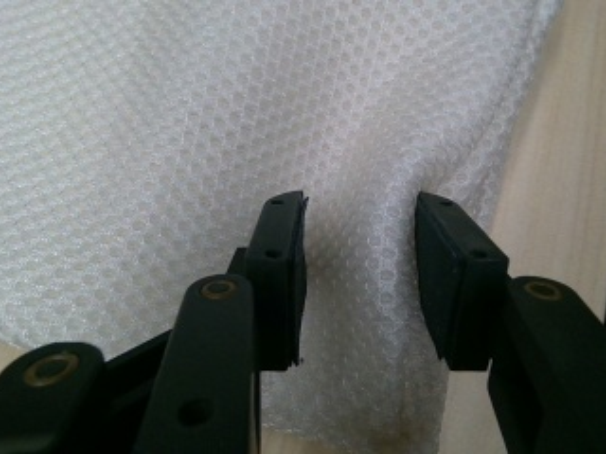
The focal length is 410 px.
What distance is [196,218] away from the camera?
0.400ft

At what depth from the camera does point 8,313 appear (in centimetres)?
10.7

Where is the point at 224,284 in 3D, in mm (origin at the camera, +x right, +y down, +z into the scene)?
(-14, 10, 74)

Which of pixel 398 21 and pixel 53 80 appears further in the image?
pixel 53 80

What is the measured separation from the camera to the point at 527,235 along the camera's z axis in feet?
0.38

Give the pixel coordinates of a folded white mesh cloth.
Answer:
[163,142]

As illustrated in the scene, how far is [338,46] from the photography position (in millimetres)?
125

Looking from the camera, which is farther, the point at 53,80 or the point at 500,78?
the point at 53,80

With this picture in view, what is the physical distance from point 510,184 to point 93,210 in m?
0.12

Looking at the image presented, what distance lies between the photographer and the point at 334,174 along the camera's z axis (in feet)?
0.36

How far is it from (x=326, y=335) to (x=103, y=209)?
7.6cm

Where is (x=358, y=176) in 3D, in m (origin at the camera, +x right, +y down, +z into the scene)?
(0.015, -0.013, 0.106)

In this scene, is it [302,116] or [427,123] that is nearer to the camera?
[427,123]

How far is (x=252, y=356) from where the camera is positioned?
58 millimetres

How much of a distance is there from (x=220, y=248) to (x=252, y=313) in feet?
0.16

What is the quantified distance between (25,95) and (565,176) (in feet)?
0.55

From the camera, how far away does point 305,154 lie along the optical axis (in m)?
0.12

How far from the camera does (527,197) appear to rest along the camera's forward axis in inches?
4.63
